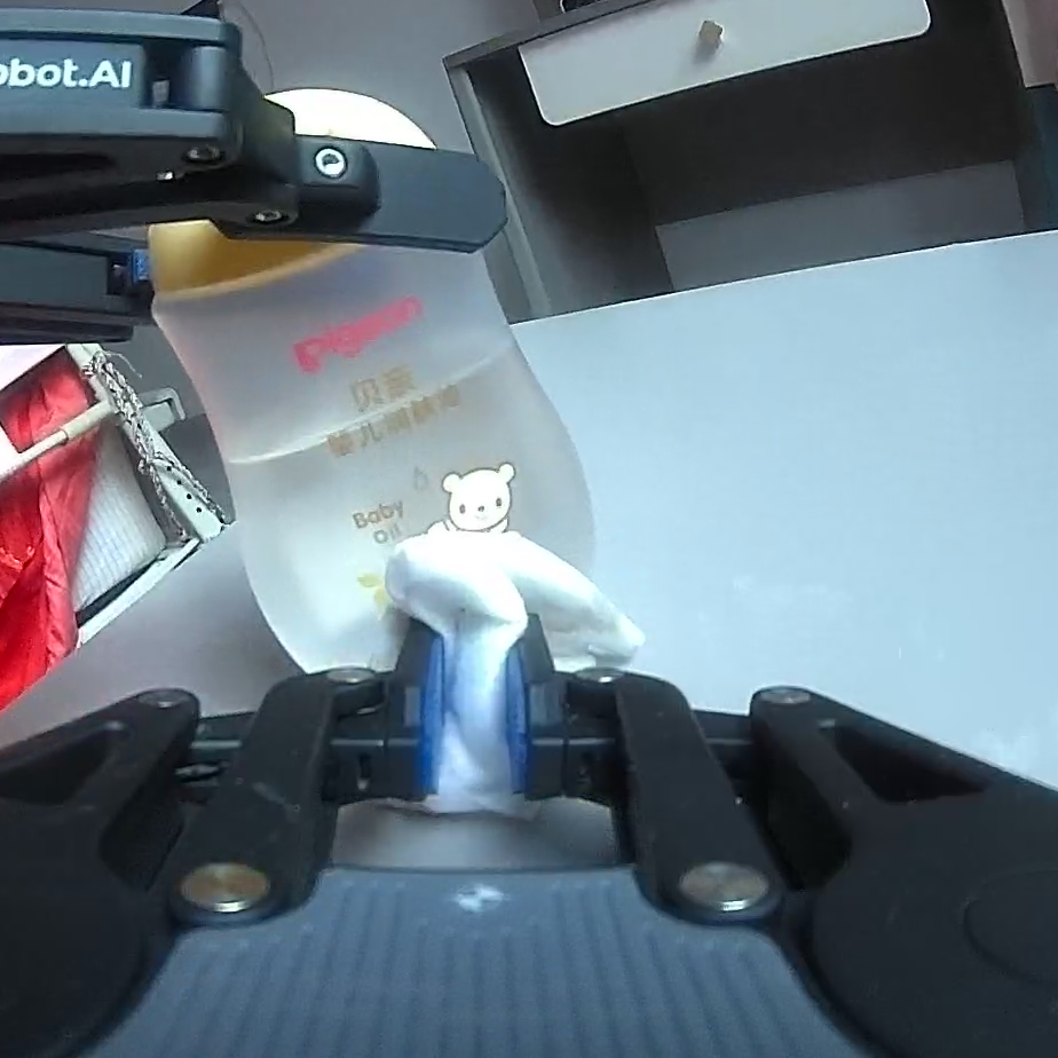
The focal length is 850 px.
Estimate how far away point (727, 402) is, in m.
0.282
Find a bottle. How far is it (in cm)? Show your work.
Pixel: (368, 388)
Edge pixels: (224, 464), (523, 358)
Apparent size = √((523 - 224)² + (464 - 358)²) = 317 px
Actual size ≈ 6.4 cm
Depth = focal length · actual size / apparent size = 850 · 6.4 / 317 = 17.2 cm
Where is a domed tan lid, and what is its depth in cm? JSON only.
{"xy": [189, 254], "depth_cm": 14.6}
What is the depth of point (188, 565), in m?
0.320
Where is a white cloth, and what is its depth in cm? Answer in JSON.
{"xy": [475, 590], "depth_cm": 12.3}
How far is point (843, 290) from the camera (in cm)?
35.1
